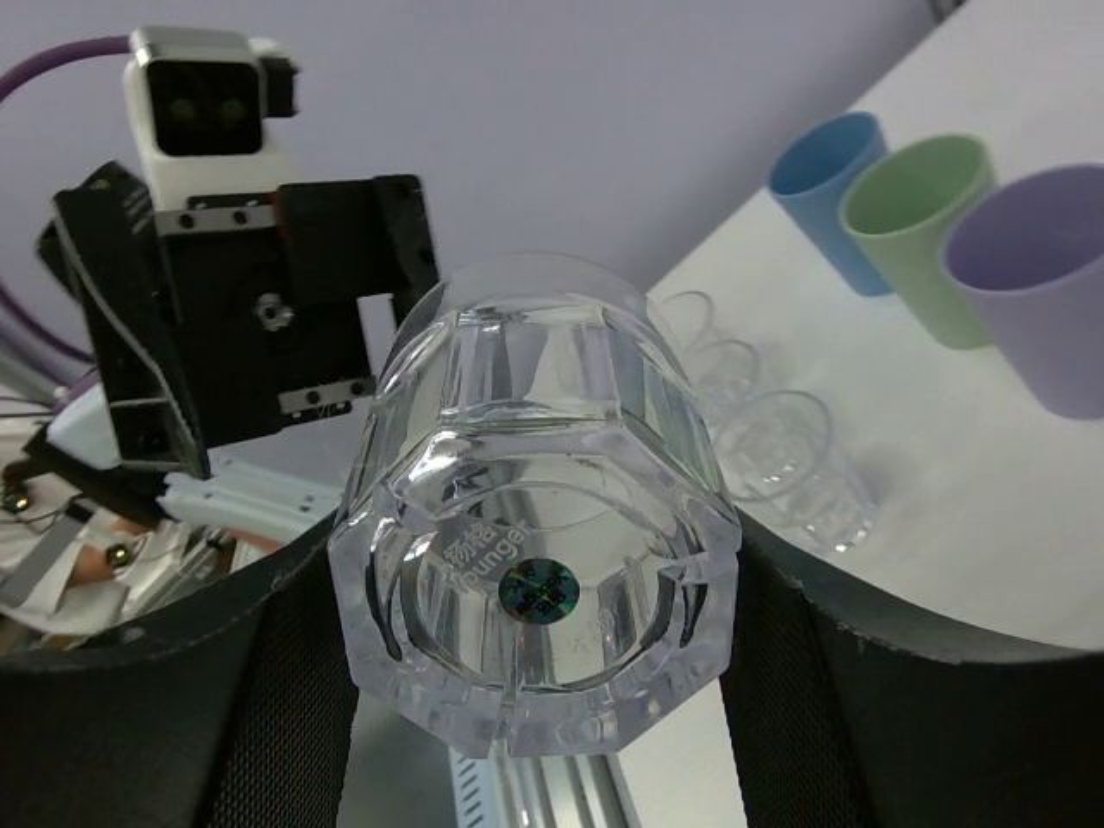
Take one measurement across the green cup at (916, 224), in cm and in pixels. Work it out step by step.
Physical size: about 11.1 cm
Edges: (913, 313), (919, 142)
Apparent size = sqrt((919 - 913)^2 + (313 - 142)^2) = 171 px
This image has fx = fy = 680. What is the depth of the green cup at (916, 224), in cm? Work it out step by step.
Depth = focal length * physical size / apparent size = 680 * 11.1 / 171 = 44.1 cm
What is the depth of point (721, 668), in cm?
11.1
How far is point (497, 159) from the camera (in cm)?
74.1
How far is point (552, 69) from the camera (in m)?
0.708
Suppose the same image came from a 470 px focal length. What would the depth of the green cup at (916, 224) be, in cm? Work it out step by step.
Depth = focal length * physical size / apparent size = 470 * 11.1 / 171 = 30.5 cm
